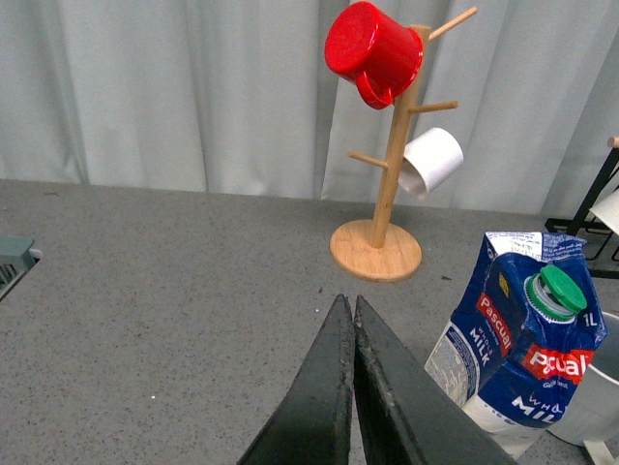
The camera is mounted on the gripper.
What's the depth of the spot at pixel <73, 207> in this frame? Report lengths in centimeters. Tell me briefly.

I'd say 60.3 cm.

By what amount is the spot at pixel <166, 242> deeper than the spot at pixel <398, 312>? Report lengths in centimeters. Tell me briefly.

Roughly 8.1 cm.

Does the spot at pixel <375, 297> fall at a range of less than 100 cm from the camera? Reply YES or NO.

YES

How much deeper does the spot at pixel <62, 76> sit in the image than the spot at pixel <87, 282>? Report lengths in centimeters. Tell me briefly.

My estimate is 10.0 cm.

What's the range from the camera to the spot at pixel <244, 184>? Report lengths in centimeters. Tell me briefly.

Roughly 66.2 cm.

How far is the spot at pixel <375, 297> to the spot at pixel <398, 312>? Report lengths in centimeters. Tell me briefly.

The distance is about 3.4 cm.

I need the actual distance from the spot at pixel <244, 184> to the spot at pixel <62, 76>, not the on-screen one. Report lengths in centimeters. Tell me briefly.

I'd say 31.2 cm.

